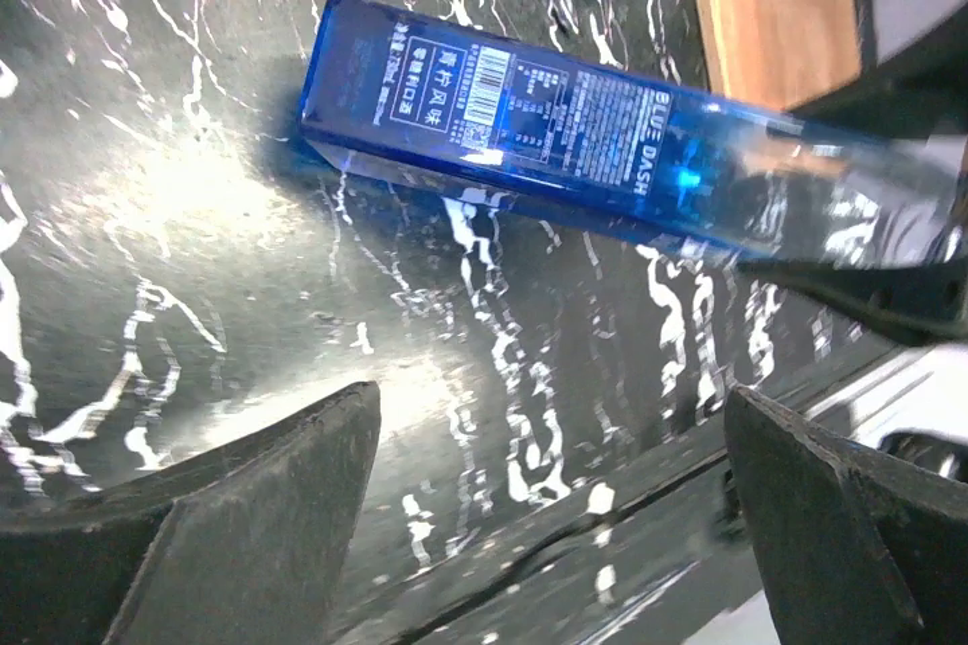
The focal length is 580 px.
I need to move sideways to line up with the blue bottle, and the move is 4.1 centimetres left.
The distance from the camera to the blue bottle is 22.6 centimetres.
